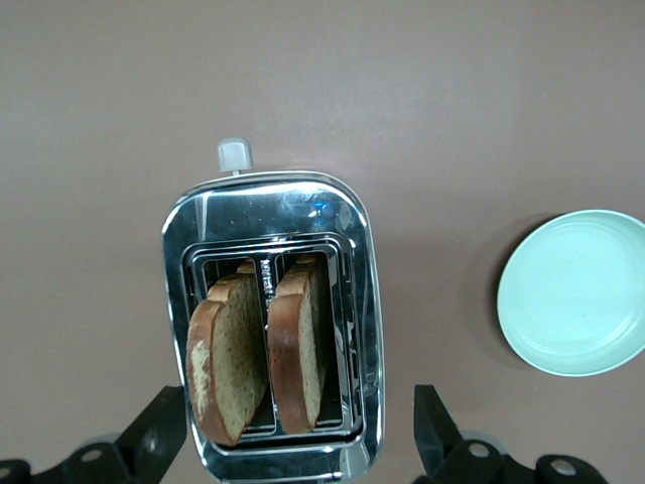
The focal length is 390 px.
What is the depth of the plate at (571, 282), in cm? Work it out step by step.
True size ≈ 19.6 cm
Opposite edges: (570, 213), (570, 375)
Size in pixels = 375 - 213 = 162 px
Depth = focal length · true size / size in pixels = 390 · 19.6 / 162 = 47.2 cm
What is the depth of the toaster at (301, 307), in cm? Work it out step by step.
True size ≈ 15.2 cm
Opposite edges: (170, 319), (379, 301)
Size in pixels = √((379 - 170)² + (319 - 301)²) = 210 px
Depth = focal length · true size / size in pixels = 390 · 15.2 / 210 = 28.2 cm
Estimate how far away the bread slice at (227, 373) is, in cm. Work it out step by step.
True size ≈ 11.1 cm
Opposite edges: (217, 281), (235, 444)
Size in pixels = √((235 - 217)² + (444 - 281)²) = 164 px
Depth = focal length · true size / size in pixels = 390 · 11.1 / 164 = 26.4 cm
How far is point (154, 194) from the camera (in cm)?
44.8
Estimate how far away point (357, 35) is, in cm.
41.5
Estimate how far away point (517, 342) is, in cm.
46.1
